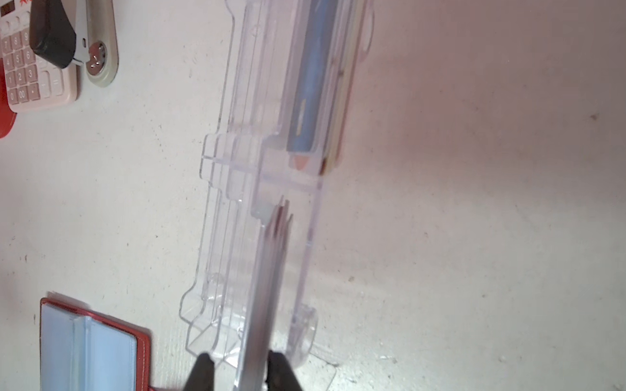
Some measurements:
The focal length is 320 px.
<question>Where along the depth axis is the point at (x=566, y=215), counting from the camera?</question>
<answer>6.6 inches</answer>
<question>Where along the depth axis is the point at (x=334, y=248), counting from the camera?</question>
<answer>7.8 inches</answer>
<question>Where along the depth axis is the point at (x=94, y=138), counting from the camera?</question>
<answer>10.5 inches</answer>
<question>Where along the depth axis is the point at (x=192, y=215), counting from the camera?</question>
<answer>9.2 inches</answer>
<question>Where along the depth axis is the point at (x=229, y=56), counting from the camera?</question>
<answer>8.7 inches</answer>
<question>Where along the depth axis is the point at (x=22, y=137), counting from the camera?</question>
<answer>12.1 inches</answer>
